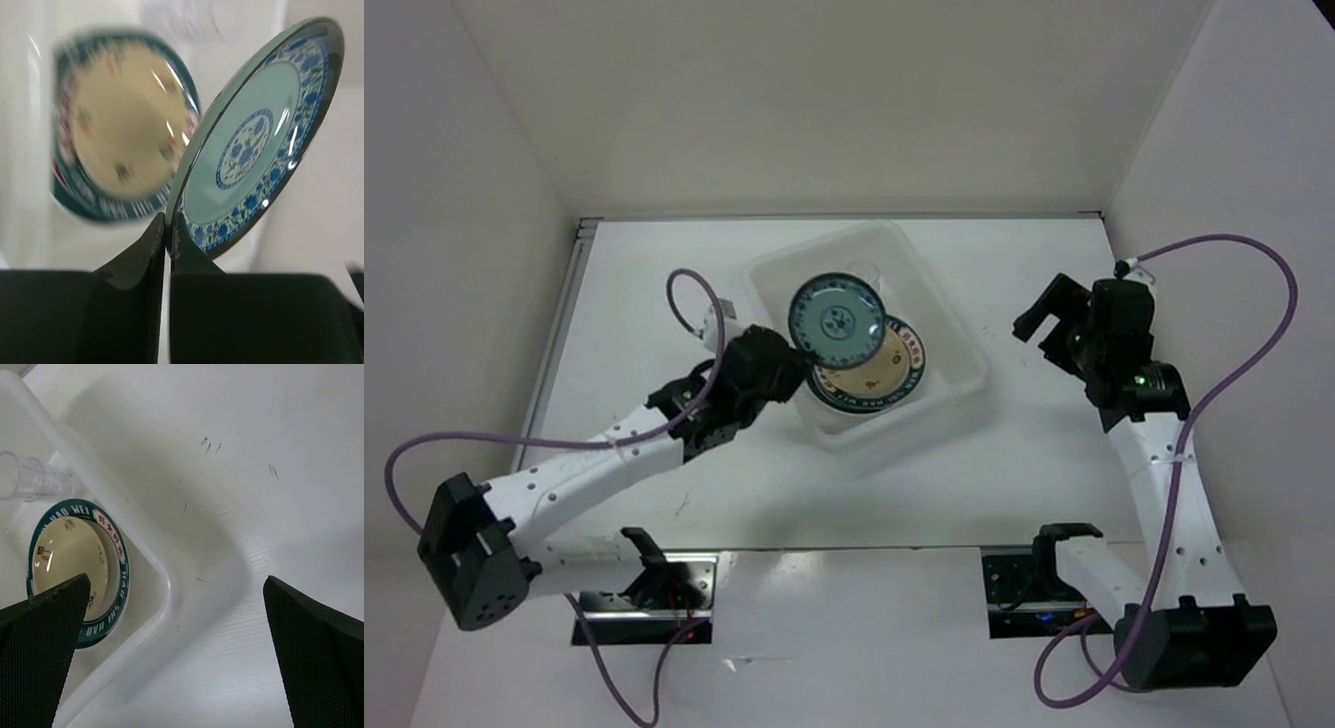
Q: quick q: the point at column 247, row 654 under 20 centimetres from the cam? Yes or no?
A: no
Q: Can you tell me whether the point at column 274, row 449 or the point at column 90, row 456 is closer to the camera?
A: point at column 274, row 449
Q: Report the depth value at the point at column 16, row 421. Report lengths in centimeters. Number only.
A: 41.8
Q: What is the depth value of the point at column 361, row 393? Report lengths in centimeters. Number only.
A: 29.8
